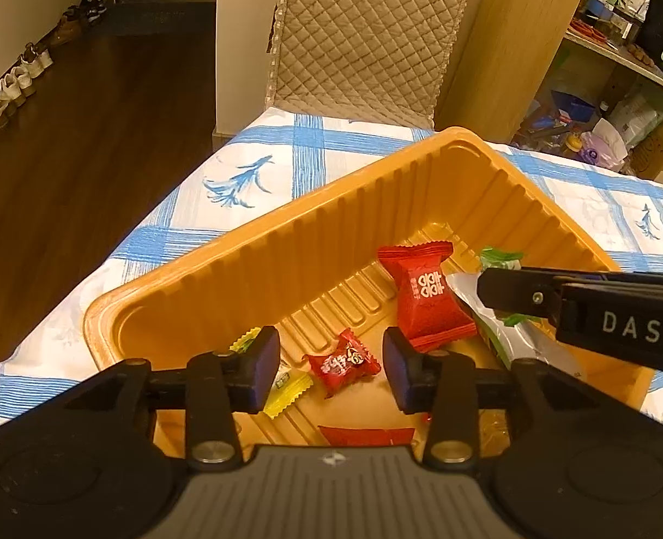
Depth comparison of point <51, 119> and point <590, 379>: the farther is point <51, 119>.
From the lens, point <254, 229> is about 19.2 centimeters away.
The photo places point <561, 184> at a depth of 37.2 centimeters.
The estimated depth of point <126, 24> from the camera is 188.9 centimeters.
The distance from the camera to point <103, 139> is 133.6 centimeters.
